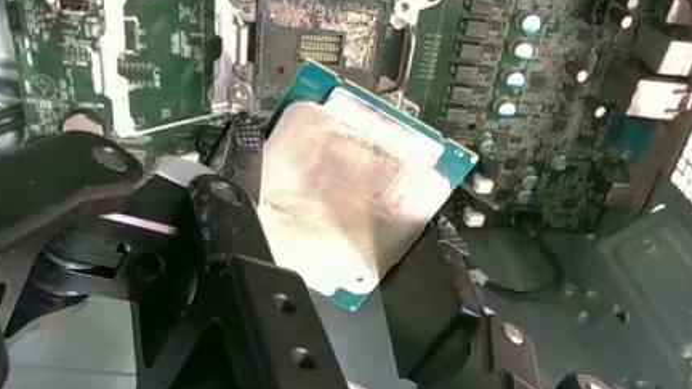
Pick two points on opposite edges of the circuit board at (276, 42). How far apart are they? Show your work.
Real span: about 28.6 cm
Endpoints: (16, 42), (635, 42)
Apparent span = 635 - 16 = 619 px
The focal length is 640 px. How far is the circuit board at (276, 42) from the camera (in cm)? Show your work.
Depth = focal length * real span / apparent span = 640 * 28.6 / 619 = 29.6 cm
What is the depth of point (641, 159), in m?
0.307
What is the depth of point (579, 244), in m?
0.333
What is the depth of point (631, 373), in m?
0.256
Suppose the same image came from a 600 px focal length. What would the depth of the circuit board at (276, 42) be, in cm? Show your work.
Depth = focal length * real span / apparent span = 600 * 28.6 / 619 = 27.7 cm
